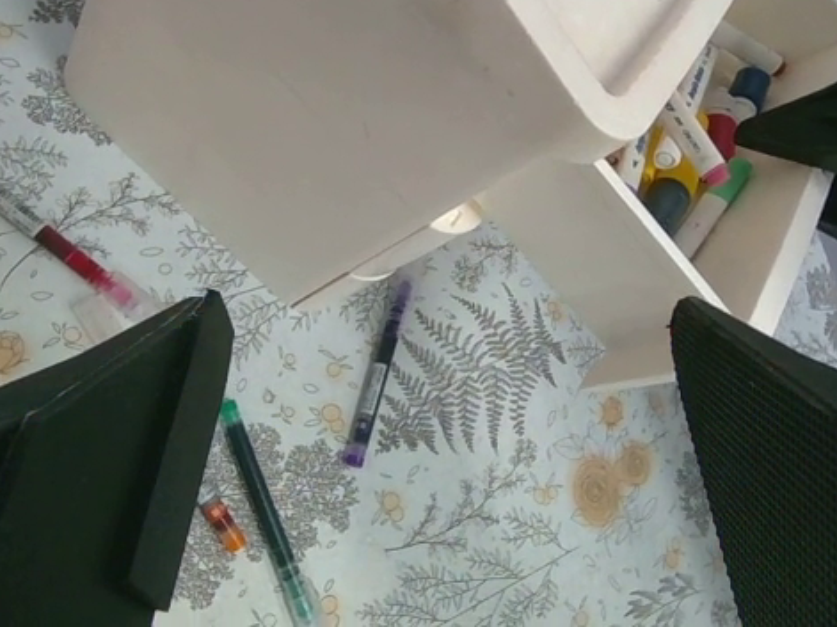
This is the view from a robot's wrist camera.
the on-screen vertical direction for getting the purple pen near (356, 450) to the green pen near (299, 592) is down
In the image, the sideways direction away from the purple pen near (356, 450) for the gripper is right.
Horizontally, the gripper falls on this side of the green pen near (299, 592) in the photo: right
